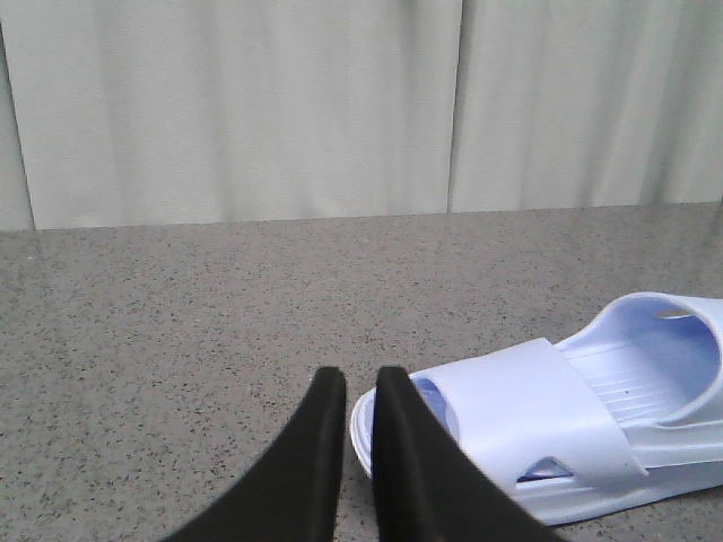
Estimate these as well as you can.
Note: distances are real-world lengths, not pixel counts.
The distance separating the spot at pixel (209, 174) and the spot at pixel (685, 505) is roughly 0.482 meters.
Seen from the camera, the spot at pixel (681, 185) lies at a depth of 0.727 meters.
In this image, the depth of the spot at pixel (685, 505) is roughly 0.299 meters.
